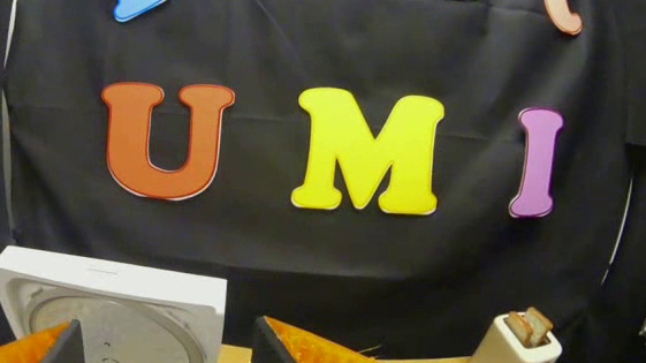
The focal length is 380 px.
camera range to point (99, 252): 75.7 cm.
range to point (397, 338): 82.5 cm.
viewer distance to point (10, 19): 62.1 cm.
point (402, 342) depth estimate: 82.6 cm.
